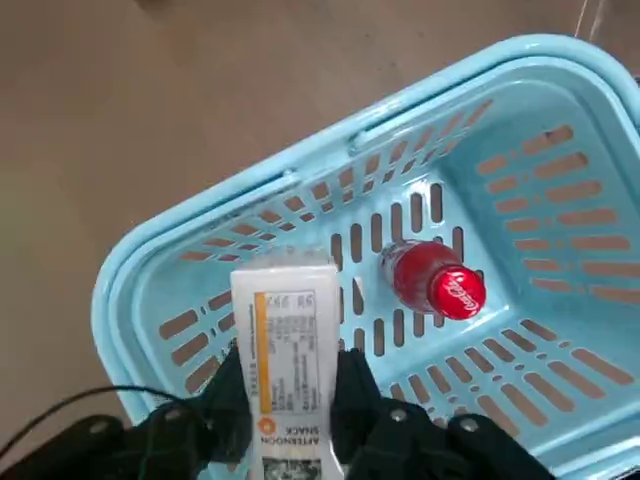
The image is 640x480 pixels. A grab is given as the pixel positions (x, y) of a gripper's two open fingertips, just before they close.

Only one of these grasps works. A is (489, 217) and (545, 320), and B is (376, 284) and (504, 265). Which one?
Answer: B

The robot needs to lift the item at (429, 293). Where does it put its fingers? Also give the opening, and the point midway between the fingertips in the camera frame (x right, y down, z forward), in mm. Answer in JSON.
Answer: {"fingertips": [[413, 324], [453, 242]], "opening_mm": 53, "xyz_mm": [64, 23, 225]}

